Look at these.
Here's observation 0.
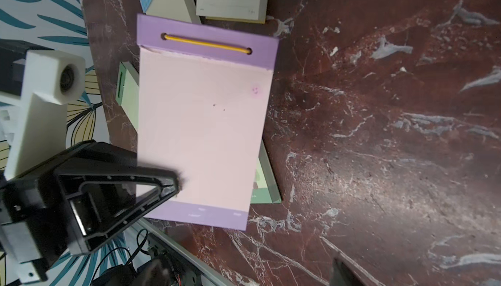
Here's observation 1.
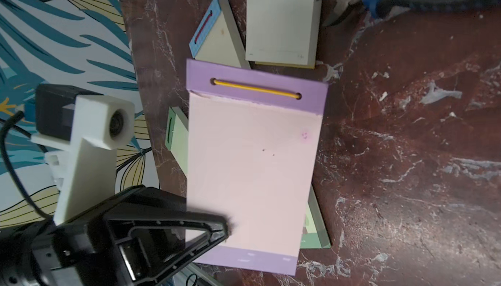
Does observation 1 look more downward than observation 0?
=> No
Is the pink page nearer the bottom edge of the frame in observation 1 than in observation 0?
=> Yes
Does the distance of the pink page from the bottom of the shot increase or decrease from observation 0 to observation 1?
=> Decrease
